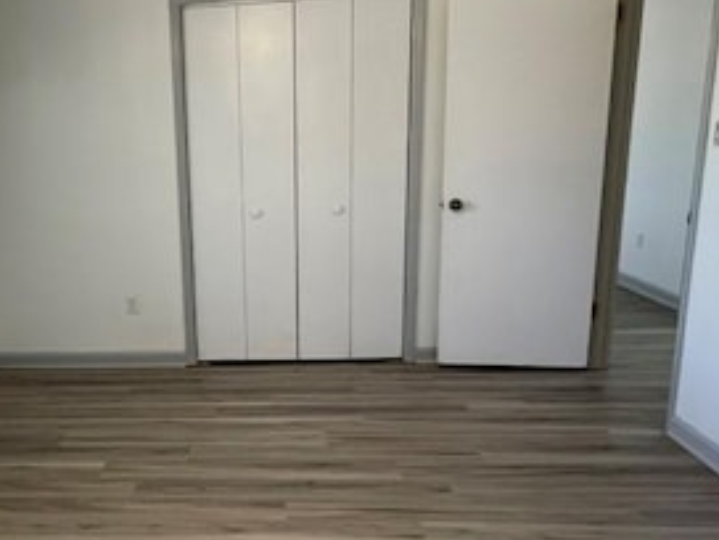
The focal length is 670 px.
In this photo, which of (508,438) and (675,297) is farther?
(675,297)

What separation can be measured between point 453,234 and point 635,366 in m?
1.28

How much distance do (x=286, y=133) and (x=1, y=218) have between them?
179 centimetres

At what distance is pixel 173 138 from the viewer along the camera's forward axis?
374 centimetres

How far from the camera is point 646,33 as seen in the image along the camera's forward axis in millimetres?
5855

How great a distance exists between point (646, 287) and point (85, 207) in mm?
4365

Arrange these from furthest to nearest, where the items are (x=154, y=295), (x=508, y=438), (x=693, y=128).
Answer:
(x=693, y=128)
(x=154, y=295)
(x=508, y=438)

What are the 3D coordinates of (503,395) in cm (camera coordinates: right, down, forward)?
(67, 66, 376)

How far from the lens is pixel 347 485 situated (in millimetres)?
2729

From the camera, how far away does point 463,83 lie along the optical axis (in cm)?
381

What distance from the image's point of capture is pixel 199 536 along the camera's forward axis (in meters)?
2.30

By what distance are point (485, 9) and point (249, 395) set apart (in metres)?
2.33

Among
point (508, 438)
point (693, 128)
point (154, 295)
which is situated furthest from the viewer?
point (693, 128)

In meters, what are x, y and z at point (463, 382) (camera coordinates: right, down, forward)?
(0.50, 0.62, 3.92)

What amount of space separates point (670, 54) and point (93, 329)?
4647mm

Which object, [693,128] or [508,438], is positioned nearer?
[508,438]

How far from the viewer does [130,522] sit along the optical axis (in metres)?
2.34

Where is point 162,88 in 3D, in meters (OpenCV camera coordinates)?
(-1.14, -1.03, 3.68)

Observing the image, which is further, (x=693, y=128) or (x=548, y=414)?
(x=693, y=128)

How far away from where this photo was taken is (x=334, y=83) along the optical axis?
151 inches

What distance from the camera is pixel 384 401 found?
3613mm

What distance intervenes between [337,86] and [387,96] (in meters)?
0.28

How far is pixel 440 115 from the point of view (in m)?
3.94
